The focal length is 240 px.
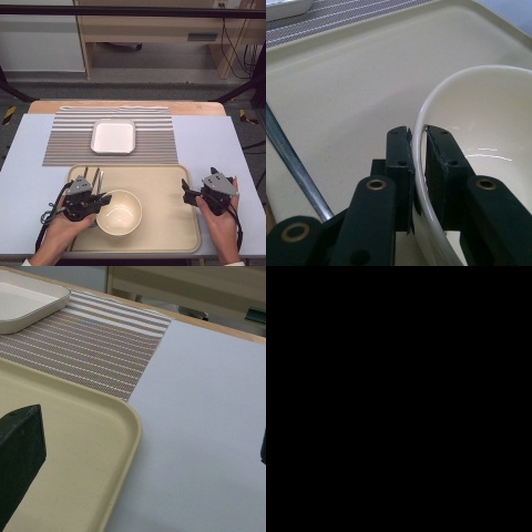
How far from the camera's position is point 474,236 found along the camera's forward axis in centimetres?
6.8

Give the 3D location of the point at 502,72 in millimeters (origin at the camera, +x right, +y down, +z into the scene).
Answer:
(64, -38, 151)

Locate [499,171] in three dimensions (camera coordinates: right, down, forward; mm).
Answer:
(71, 27, 172)

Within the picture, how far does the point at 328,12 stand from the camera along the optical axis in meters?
0.233

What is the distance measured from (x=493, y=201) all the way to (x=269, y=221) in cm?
10.6

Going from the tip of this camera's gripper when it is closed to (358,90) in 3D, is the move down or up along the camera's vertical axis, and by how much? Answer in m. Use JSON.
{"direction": "up", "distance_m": 0.040}

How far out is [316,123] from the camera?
0.512 feet

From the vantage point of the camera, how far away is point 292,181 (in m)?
0.131

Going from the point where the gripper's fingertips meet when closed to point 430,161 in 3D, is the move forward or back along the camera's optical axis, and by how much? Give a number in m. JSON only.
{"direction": "back", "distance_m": 0.024}

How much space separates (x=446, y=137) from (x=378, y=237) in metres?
0.050

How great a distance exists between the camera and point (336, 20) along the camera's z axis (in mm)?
228

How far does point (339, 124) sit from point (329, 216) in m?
0.060

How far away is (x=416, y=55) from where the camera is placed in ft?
0.730

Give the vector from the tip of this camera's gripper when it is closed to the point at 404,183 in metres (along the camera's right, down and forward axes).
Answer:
(-0.005, 0.009, -0.036)

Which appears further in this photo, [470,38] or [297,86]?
[470,38]

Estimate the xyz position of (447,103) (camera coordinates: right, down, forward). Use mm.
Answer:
(29, -17, 144)

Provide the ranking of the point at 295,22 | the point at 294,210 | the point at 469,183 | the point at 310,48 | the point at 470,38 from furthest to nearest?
1. the point at 470,38
2. the point at 295,22
3. the point at 310,48
4. the point at 294,210
5. the point at 469,183

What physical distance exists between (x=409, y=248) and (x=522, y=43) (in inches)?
10.35

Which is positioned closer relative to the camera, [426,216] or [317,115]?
[426,216]

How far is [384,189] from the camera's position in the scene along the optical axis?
6.9cm

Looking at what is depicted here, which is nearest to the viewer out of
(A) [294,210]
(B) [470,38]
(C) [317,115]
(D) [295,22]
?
(A) [294,210]

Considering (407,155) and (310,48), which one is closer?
(407,155)

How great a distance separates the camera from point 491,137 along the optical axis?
6.89 inches

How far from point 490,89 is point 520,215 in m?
0.116

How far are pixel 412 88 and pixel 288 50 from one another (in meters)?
0.099

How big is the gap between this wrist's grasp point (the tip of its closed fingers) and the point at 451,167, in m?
0.041

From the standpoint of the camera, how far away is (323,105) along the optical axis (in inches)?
6.49
